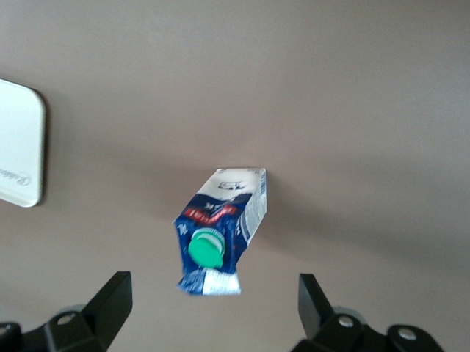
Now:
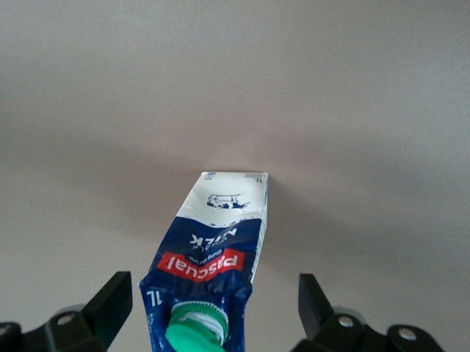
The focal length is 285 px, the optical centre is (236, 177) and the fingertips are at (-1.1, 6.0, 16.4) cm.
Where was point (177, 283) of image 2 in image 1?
[195, 221]
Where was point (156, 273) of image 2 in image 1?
[183, 216]
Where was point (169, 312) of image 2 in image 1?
[190, 237]
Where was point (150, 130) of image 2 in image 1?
[178, 140]
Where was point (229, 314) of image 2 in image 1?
[225, 237]
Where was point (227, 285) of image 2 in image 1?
[223, 221]
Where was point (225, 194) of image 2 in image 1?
[231, 181]
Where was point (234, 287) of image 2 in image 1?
[227, 222]
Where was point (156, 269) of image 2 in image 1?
[183, 215]
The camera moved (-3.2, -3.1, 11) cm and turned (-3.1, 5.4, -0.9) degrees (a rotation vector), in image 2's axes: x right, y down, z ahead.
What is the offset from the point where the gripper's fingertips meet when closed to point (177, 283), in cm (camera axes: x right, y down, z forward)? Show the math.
In image 1: (195, 221)
Lens distortion: small
Corrected for the turn = (195, 221) rotated by (3.1, -5.4, 0.9) degrees = (167, 205)
Parallax in y = 205 - 283 = -78 px
Pixels from centre = 205 - 177 = 28 px
Depth = (focal length * move down - pixels from centre * move ahead) / parallax = (285 * (-3.1) - 28 * 11) / (-78) = (-883.5 - 308) / (-78) = -1191.5 / (-78) = 15.3 cm
Right of the camera = (x - centre x) * depth / focal length = (177 - 236) * 15.3 / 285 = -3.2 cm
Down from the camera = (y - centre y) * depth / focal length = (283 - 177) * 15.3 / 285 = 5.7 cm
From the fingertips = (right, down, depth) - fingertips = (-3.2, 5.7, 15.3) - (-1.1, 6.0, 16.4) = (-2.1, -0.3, -1.1) cm
Is that point where the fingertips would close? maybe
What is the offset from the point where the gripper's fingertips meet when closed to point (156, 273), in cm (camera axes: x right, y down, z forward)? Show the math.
In image 1: (183, 216)
Lens distortion: small
Corrected for the turn = (183, 216) rotated by (3.1, -5.4, 0.9) degrees = (155, 200)
Parallax in y = 200 - 273 = -73 px
Pixels from centre = 200 - 177 = 23 px
Depth = (focal length * move down - pixels from centre * move ahead) / parallax = (285 * (-3.1) - 23 * 11) / (-73) = (-883.5 - 253) / (-73) = -1136.5 / (-73) = 15.6 cm
Right of the camera = (x - centre x) * depth / focal length = (156 - 236) * 15.6 / 285 = -4.4 cm
Down from the camera = (y - centre y) * depth / focal length = (273 - 177) * 15.6 / 285 = 5.3 cm
From the fingertips = (right, down, depth) - fingertips = (-4.4, 5.3, 15.6) - (-1.1, 6.0, 16.4) = (-3.3, -0.7, -0.8) cm
Is that point where the fingertips would close? maybe
